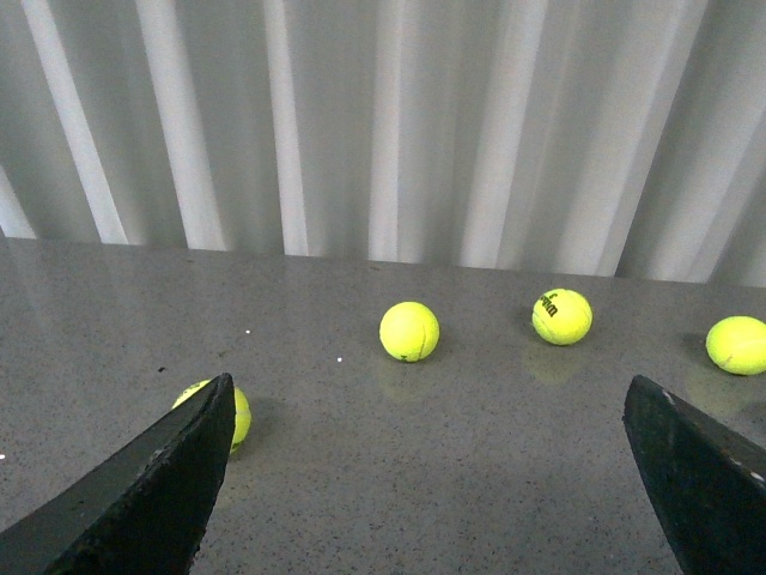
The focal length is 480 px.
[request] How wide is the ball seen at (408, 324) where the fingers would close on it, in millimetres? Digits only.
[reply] 65
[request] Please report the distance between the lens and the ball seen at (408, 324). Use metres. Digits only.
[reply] 0.522
